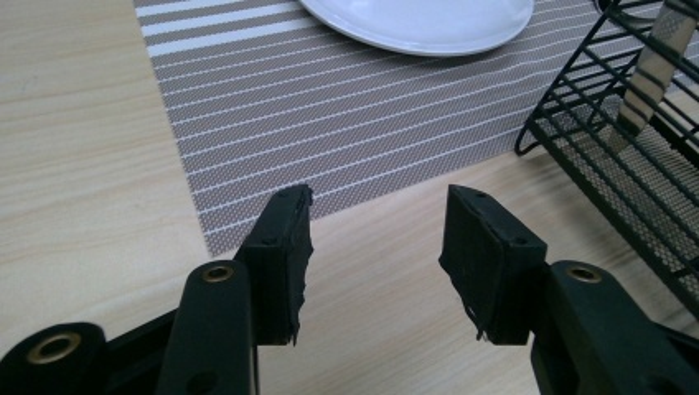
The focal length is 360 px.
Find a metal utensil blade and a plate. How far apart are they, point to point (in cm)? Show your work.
Metal utensil blade: pixel (650, 66), depth ≈ 16.9 cm
Plate: pixel (421, 20), depth ≈ 27.7 cm
Offset in the image plane ≈ 11.6 cm
Depth offset = 27.7 − 16.9 = 10.8 cm
Total distance = √(offset in the image plane² + depth offset²) = √(11.6² + 10.8²) = 15.8 cm
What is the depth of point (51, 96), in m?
0.210
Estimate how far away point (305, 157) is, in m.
0.206
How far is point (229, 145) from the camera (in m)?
0.205
